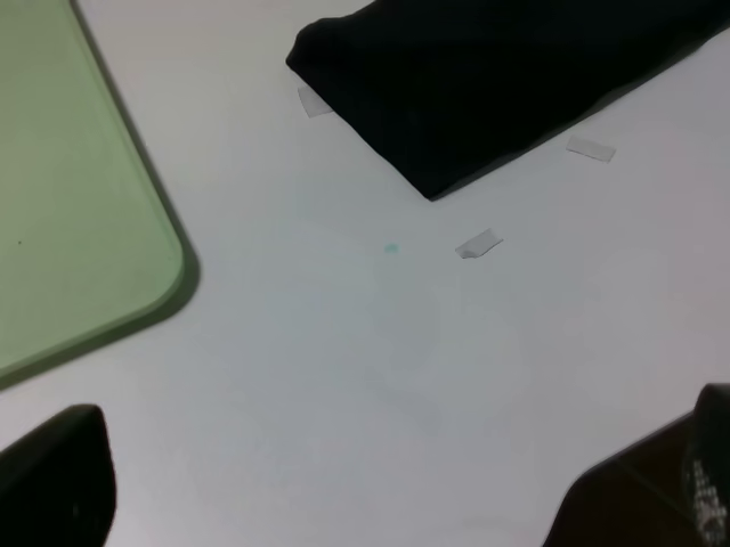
Is the surface at (171, 445) farther from the camera than the surface at (671, 196), or is it the other way around?
Answer:
surface at (671, 196)
Is the surface at (27, 223) less than 97 centimeters away from where the picture was taken?
Answer:
yes
What's the distance from my viewpoint to the tray at (67, 194), in centimeters? Roughly is fine. Digits only.
Answer:
44
Is the distance from the camera to the surface at (679, 140) greater than the distance to the surface at (325, 527)?
Answer:
yes
What's the distance to the surface at (577, 458) from the camera position, in centimeters? Roughly is fine. Digits only.
Answer:
36
Quick one: depth of the surface at (650, 203), in centimeters? Roughly is fine. Digits only.
Answer:
44
